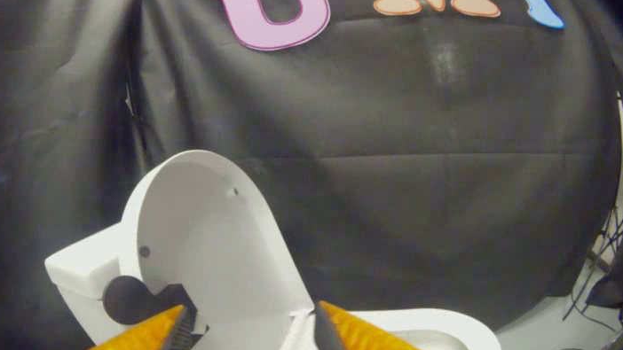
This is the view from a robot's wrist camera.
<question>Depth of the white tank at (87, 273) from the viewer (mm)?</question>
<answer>Depth: 186mm.</answer>
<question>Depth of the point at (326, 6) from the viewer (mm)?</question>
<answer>Depth: 636mm.</answer>
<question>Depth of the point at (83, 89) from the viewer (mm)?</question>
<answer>Depth: 467mm.</answer>
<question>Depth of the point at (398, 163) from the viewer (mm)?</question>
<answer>Depth: 685mm.</answer>
